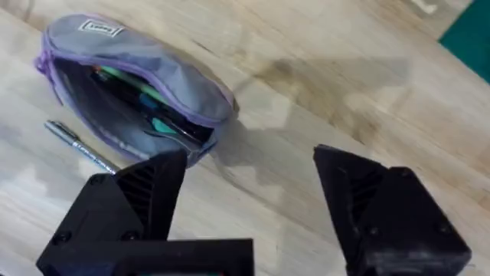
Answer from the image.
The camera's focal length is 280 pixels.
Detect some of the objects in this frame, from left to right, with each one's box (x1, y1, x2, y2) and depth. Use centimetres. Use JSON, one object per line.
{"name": "purple gray pencil case", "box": [35, 15, 234, 166], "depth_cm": 31.6}
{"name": "silver marker pen", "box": [44, 120, 119, 174], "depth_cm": 36.9}
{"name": "green pen", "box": [100, 66, 167, 104], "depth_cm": 31.4}
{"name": "dark green sheet", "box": [439, 0, 490, 83], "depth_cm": 32.1}

